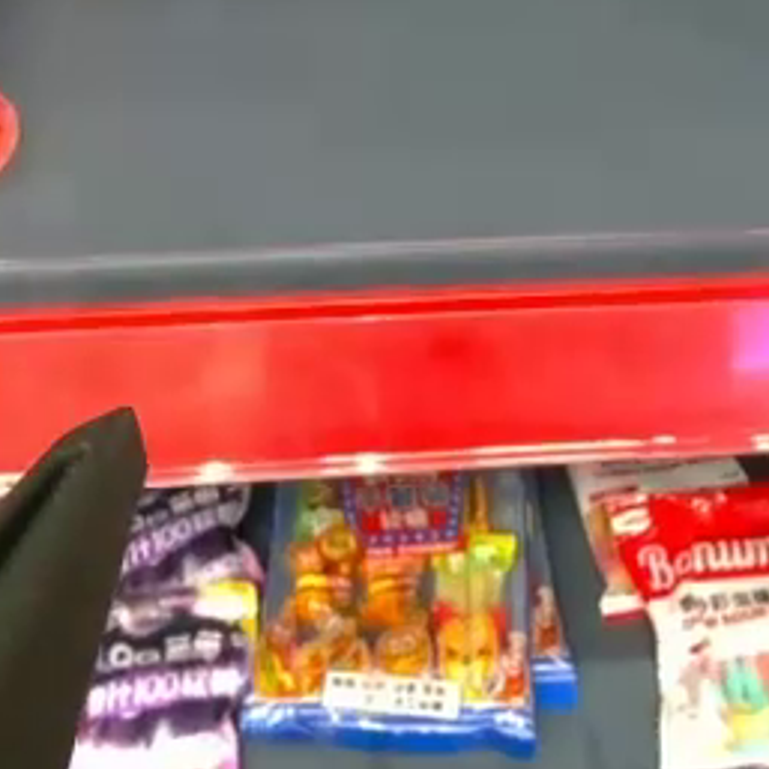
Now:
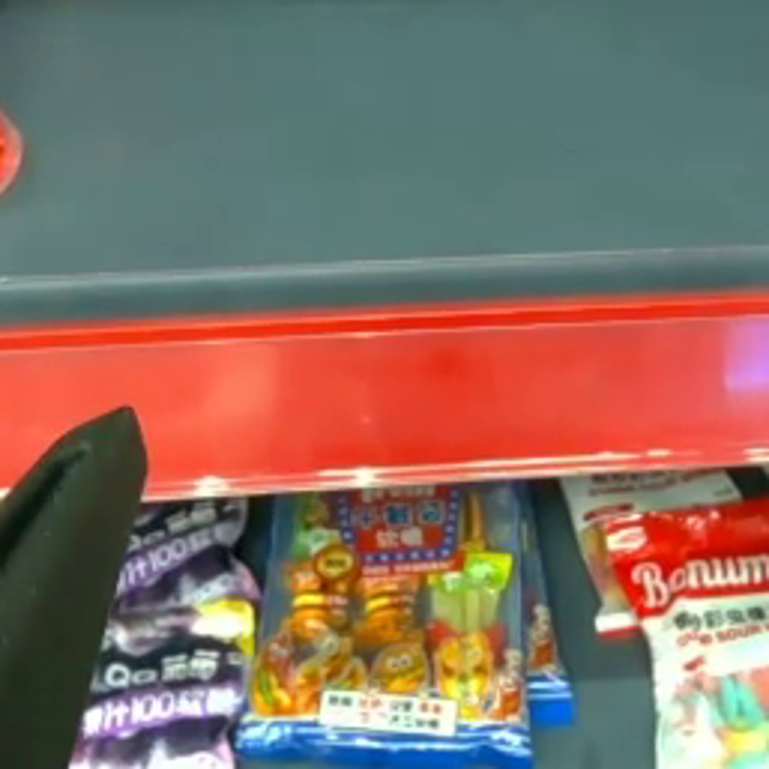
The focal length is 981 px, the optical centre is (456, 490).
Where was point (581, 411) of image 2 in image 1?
[586, 396]
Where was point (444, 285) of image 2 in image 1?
[446, 268]
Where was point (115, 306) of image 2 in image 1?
[112, 289]
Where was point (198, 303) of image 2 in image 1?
[197, 286]
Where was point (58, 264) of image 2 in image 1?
[55, 246]
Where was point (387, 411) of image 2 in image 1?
[388, 396]
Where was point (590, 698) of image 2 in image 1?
[594, 680]
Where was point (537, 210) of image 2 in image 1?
[541, 192]
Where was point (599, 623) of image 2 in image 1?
[604, 605]
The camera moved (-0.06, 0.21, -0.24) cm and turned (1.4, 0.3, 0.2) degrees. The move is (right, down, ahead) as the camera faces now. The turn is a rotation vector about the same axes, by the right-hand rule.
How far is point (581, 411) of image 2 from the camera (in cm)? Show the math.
Same point in image 1: (586, 396)
Lens distortion: small
Without the rotation = (586, 396) rotated by (-1.4, -0.3, -0.2) degrees = (580, 420)
Parallax in y = 420 - 411 = 9 px, too small to triangulate
Depth ≈ 22.1 cm
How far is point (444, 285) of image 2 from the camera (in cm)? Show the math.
Same point in image 1: (446, 268)
Lens distortion: small
Without the rotation = (446, 268) rotated by (-1.4, -0.3, -0.2) degrees = (440, 293)
Parallax in y = 293 - 285 = 8 px, too small to triangulate
Depth ≈ 21.5 cm
